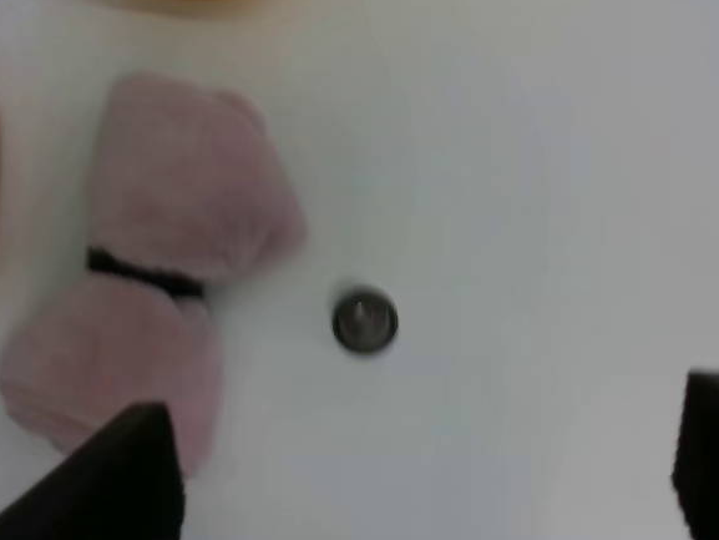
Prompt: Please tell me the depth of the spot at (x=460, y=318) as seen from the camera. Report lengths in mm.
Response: 408 millimeters

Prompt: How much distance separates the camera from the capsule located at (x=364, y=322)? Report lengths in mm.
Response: 403 millimeters

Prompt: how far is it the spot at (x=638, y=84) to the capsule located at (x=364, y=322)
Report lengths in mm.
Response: 210 millimeters

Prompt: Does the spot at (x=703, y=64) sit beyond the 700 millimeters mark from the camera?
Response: No

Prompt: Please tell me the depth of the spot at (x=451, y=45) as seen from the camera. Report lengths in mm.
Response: 441 millimeters

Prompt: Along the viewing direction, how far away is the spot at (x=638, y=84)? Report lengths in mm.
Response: 440 millimeters

